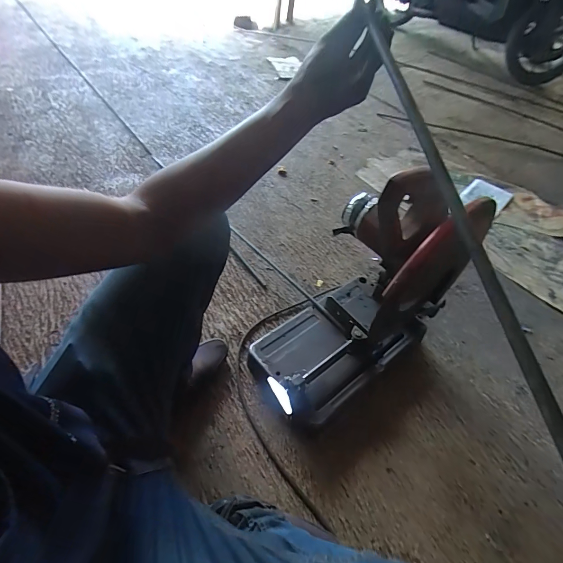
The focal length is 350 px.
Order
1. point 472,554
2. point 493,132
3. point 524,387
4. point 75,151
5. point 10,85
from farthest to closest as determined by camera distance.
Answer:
point 493,132
point 10,85
point 75,151
point 524,387
point 472,554

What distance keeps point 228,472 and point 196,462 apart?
0.07m

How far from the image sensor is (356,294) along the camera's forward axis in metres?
1.03

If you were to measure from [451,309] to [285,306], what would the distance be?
54.9 centimetres

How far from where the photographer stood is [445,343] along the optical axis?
103.4cm

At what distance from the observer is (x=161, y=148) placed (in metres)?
1.56

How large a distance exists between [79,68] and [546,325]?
2657 mm

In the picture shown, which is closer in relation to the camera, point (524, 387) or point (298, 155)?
point (524, 387)

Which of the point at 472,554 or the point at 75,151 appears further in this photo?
the point at 75,151

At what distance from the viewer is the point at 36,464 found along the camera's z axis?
0.23 m

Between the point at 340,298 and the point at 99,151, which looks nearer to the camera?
the point at 340,298

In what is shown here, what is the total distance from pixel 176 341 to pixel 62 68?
7.533 ft

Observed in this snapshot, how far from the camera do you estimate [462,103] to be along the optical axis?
2241 millimetres

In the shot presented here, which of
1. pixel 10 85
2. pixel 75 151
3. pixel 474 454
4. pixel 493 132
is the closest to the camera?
pixel 474 454

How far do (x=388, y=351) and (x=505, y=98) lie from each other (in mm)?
2214

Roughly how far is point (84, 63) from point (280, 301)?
6.879 feet

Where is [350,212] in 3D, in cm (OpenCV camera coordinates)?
(15.8, -15.8, 79.1)

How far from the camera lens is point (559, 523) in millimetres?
733

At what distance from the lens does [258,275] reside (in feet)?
3.72

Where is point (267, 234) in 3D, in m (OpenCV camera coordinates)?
(-0.049, -0.173, 1.265)

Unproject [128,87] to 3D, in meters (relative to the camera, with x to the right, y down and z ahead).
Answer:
(-0.882, -1.117, 1.993)

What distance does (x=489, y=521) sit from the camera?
2.389 feet

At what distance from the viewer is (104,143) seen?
5.052 ft
